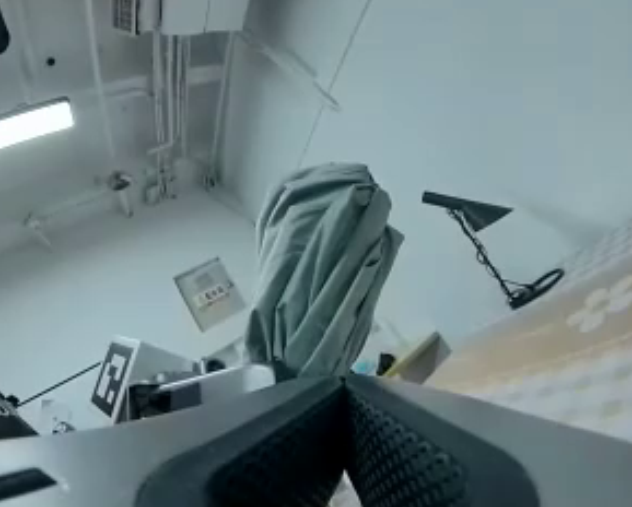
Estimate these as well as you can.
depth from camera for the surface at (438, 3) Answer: 102 centimetres.
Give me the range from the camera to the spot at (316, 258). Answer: 19 centimetres.
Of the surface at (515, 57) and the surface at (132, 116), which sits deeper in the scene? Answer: The surface at (132, 116).
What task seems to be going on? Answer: The gripper seems to be picking up or handling a piece of grey-green cloth.
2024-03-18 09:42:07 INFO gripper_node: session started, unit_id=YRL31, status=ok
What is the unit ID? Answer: The unit ID is YRL31.
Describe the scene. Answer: A gripper holds up a bunched piece of grey-green fabric in a white-walled room. A black desk lamp stands to the right near a patterned beige and white surface, and a white box with a black marker pattern is at the lower left. Pipes and a bright light are visible on the ceiling.
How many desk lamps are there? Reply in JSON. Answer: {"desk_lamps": 1}
